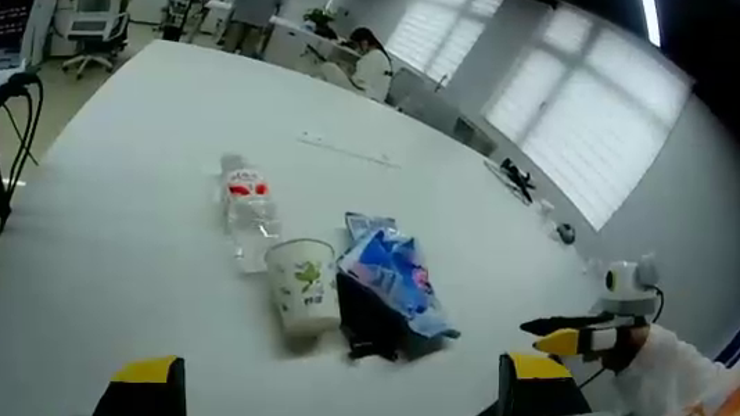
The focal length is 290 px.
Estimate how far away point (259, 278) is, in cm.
31.1
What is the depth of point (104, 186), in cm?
27.7
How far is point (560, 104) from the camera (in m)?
2.017
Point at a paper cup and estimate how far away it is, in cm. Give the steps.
Pixel: (300, 264)
Edges: (273, 292), (334, 282)
Size in pixels = sqrt((334 - 273)**2 + (292 - 282)**2) = 62 px
Actual size ~ 5.8 cm
Depth = focal length * actual size / size in pixels = 290 * 5.8 / 62 = 27.1 cm
